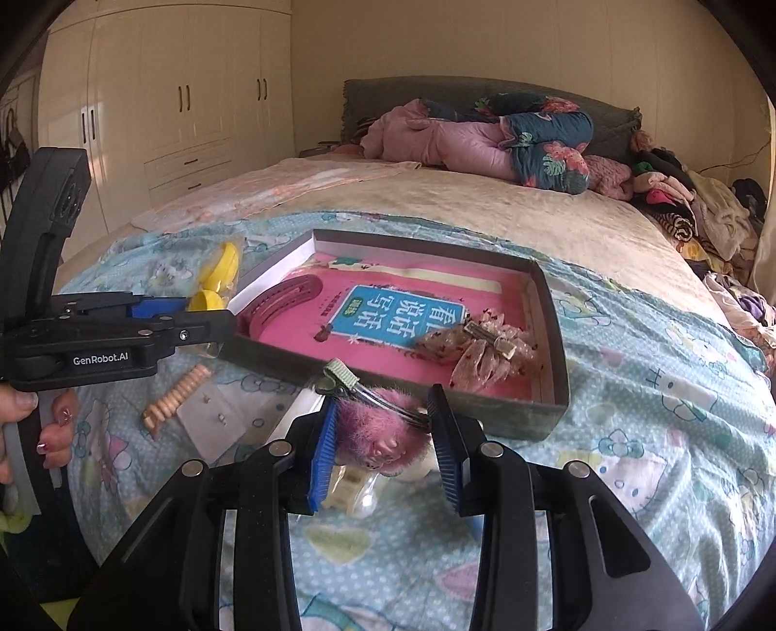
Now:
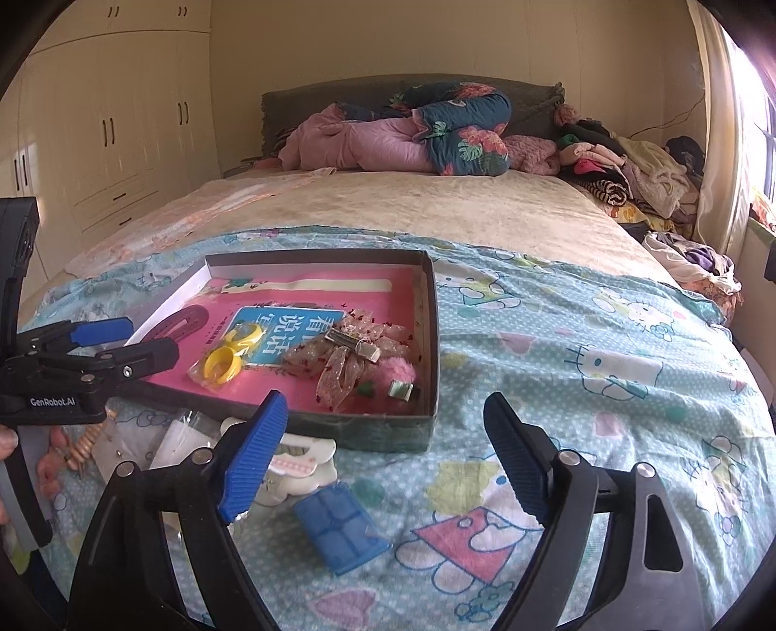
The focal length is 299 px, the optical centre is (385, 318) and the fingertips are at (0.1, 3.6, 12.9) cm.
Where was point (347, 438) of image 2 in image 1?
[486, 421]
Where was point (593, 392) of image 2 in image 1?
[668, 409]
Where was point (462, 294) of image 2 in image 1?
[562, 307]
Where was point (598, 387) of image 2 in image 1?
[672, 405]
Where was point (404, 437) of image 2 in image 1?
[535, 424]
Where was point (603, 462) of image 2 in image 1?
[670, 467]
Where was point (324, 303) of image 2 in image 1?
[442, 295]
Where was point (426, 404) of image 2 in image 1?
[552, 398]
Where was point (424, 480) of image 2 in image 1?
[548, 463]
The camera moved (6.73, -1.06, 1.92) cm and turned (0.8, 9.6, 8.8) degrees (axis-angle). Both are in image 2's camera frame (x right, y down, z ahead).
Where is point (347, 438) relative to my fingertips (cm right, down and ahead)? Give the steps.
Same point in image 1: (486, 421)
Lens distortion: too large to triangulate
Depth by eye: about 16.3 cm
Right of the camera: about -2.2 cm
Down from the camera: about 6.9 cm
Offset = (right, down, depth) - fingertips = (-2.2, 6.9, 16.3) - (0.1, 3.6, 12.9) = (-2.3, 3.3, 3.4) cm
Is that point where the fingertips would close? no
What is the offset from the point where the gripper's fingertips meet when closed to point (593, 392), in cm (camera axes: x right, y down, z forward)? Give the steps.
Same point in image 1: (668, 409)
Lens distortion: too large to triangulate
Depth by eye: about 17.9 cm
Right of the camera: about 15.7 cm
Down from the camera: about 5.5 cm
Offset = (right, down, depth) - fingertips = (15.7, 5.5, 17.9) - (0.1, 3.6, 12.9) = (15.6, 1.9, 5.0) cm
Is that point where the fingertips would close? no
